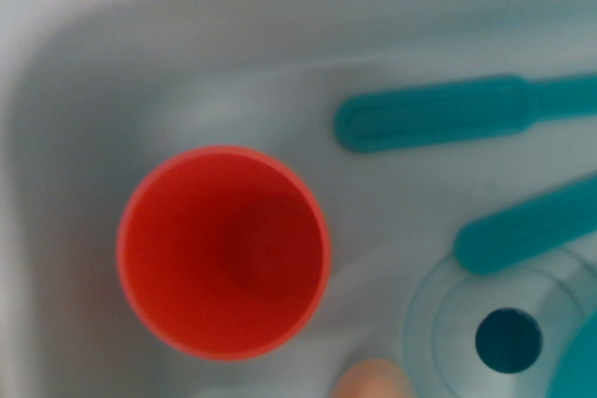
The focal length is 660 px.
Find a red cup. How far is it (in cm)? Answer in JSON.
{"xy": [223, 251], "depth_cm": 17.6}
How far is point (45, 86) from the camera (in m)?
0.129
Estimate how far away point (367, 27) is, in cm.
15.3
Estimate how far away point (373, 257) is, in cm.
18.1
